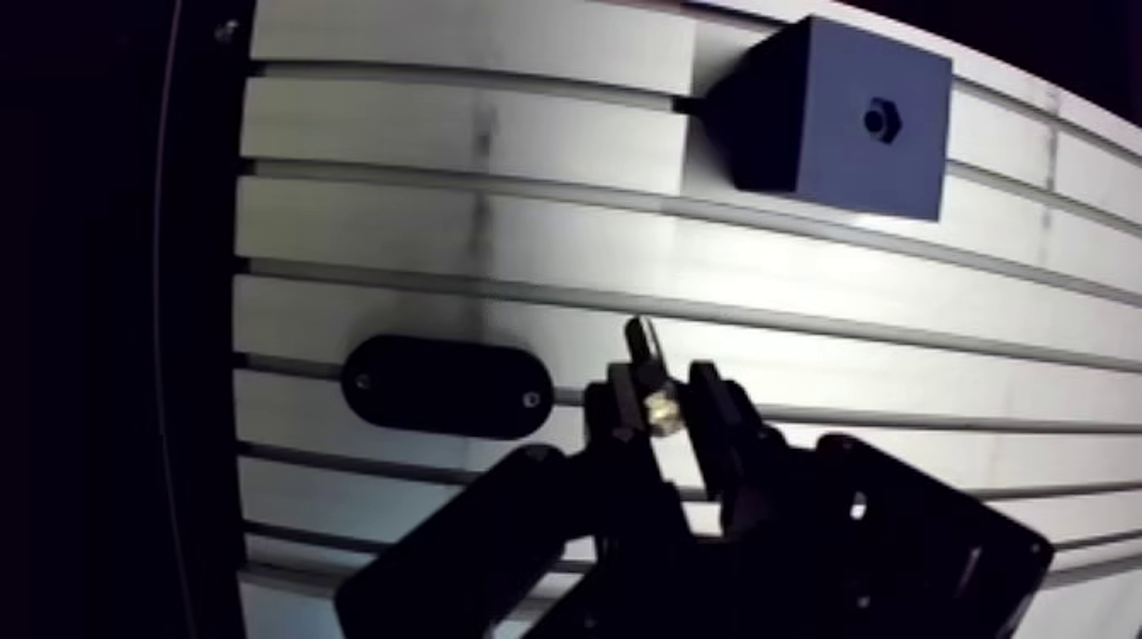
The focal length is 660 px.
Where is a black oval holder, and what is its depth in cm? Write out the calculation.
Pixel: (446, 386)
Edge pixels: (340, 376), (553, 398)
Apparent size = sqrt((553 - 340)^2 + (398 - 376)^2) = 214 px
Actual size ≈ 10.5 cm
Depth = focal length * actual size / apparent size = 660 * 10.5 / 214 = 32.4 cm
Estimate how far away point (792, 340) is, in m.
0.326
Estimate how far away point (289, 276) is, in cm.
31.3
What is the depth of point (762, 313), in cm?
32.8
